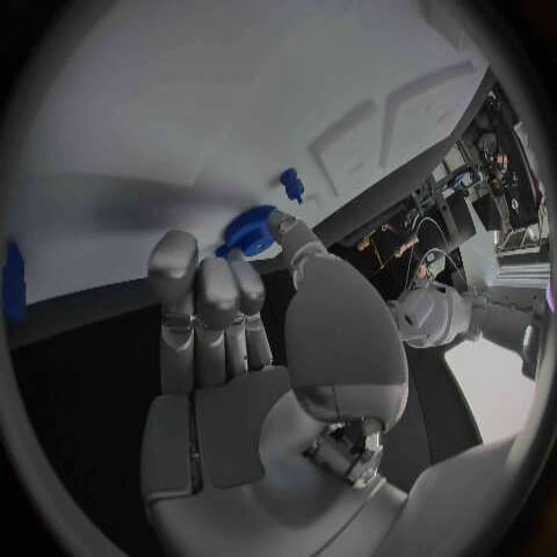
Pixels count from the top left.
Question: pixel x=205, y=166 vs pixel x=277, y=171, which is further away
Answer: pixel x=277, y=171

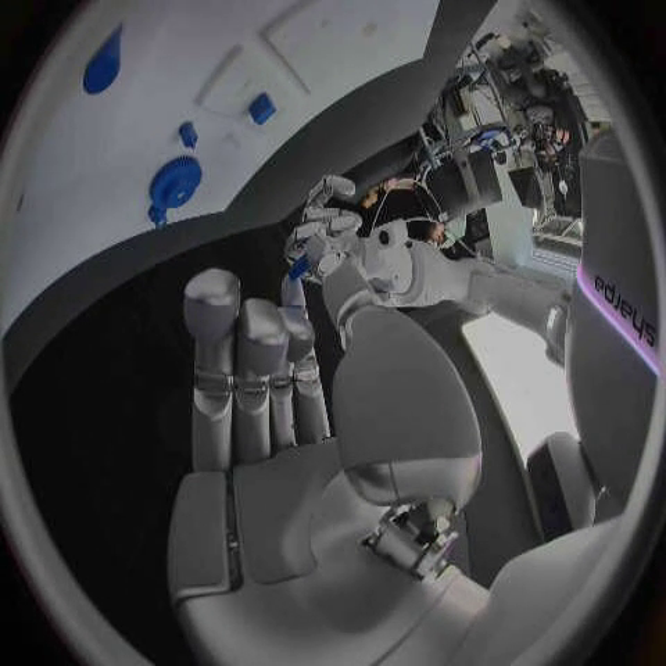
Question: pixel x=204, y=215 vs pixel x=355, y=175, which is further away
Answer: pixel x=355, y=175

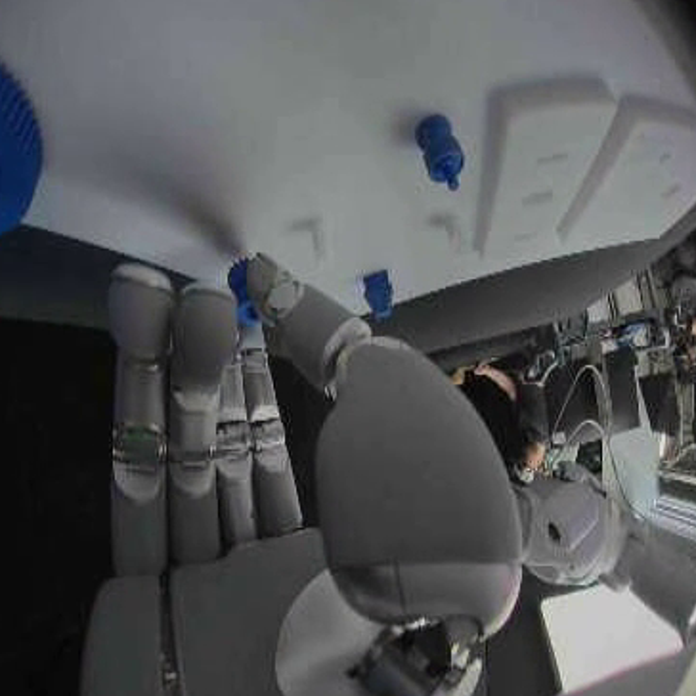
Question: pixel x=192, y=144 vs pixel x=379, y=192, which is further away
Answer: pixel x=379, y=192

